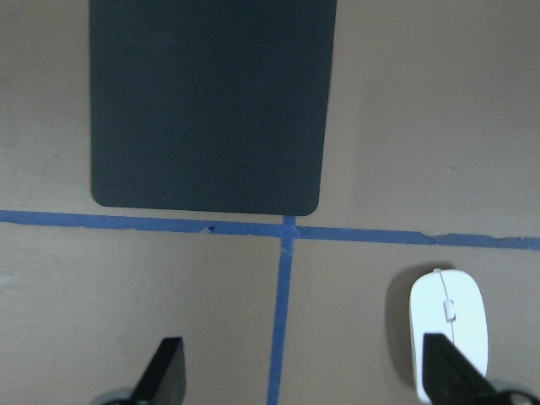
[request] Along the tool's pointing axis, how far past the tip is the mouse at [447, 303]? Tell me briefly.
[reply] Looking down the gripper's axis, the fingertips are behind the mouse at [447, 303] by 12.4 cm.
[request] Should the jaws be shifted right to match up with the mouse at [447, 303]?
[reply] yes
